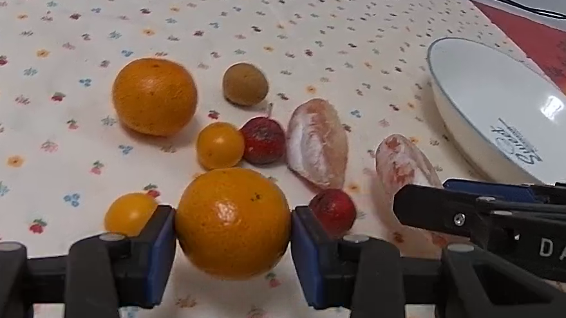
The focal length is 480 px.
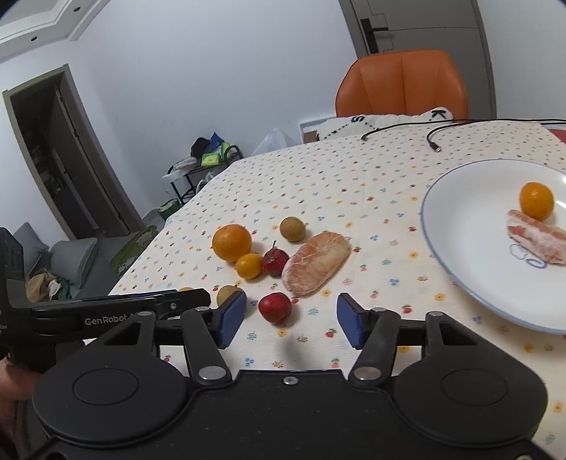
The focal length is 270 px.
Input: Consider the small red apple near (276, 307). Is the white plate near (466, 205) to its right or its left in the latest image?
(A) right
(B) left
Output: (A)
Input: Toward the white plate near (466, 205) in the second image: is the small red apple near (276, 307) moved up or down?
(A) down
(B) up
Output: (B)
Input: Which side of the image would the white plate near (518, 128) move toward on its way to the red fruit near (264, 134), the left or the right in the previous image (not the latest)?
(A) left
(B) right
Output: (A)
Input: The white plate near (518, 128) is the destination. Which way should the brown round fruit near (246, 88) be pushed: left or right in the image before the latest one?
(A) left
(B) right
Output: (B)
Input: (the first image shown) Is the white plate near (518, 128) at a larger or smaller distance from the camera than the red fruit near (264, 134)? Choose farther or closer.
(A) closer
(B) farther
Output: (B)
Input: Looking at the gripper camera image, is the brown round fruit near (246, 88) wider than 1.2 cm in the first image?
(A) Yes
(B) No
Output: (A)
